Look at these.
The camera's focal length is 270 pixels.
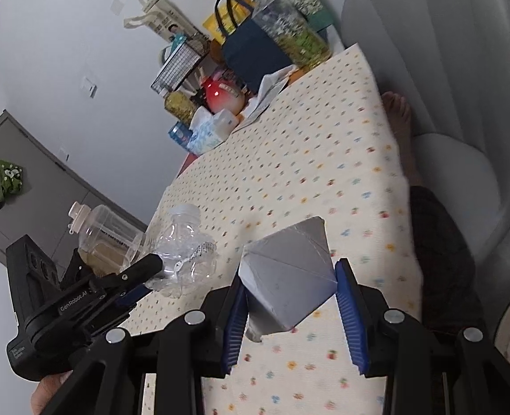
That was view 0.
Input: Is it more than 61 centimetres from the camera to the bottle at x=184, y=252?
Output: no
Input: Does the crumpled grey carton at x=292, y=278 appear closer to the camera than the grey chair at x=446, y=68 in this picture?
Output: yes
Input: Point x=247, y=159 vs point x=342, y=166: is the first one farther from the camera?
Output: yes
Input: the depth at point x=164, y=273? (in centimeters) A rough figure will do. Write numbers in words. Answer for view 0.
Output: twenty-four centimetres
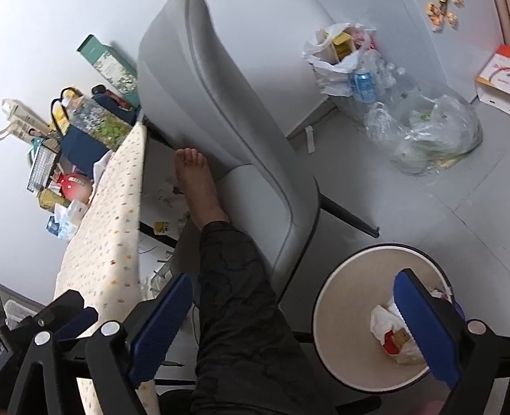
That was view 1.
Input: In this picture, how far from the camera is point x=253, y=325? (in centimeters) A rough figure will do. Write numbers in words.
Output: thirty-seven centimetres
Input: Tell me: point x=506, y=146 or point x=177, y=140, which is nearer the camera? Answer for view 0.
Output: point x=506, y=146
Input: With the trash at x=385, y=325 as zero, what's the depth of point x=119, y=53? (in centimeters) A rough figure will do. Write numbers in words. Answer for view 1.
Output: thirty-two centimetres
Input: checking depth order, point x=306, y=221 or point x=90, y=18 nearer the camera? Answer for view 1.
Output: point x=306, y=221
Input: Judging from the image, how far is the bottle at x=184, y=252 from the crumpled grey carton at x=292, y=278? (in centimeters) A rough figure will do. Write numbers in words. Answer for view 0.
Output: seventeen centimetres
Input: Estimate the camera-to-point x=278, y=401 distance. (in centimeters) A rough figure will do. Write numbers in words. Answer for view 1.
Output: twenty-six centimetres
